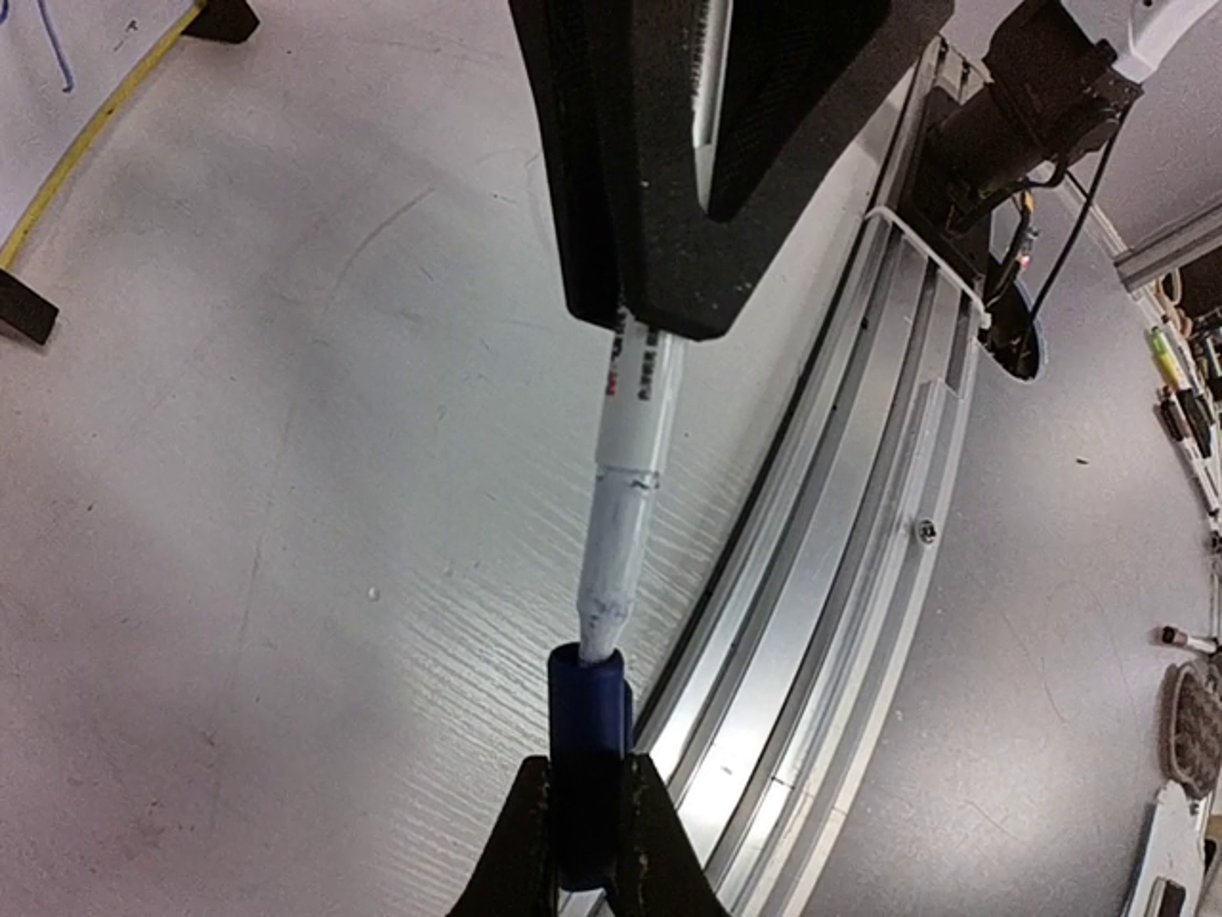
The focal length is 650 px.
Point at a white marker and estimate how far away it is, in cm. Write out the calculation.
Position in the image: (646, 354)
Endpoints: (596, 661), (652, 329)
Apparent span = √((652 − 596)² + (661 − 329)²) = 337 px
Physical span ≈ 4.6 cm
Depth = focal length × physical span ÷ apparent span = 650 × 4.6 ÷ 337 = 8.9 cm
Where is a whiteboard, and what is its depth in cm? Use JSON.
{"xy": [107, 37], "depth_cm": 15.5}
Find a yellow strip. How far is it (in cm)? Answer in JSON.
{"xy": [172, 37], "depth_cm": 18.7}
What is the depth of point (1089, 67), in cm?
23.8
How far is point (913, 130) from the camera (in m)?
0.378
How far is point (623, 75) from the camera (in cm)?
7.1
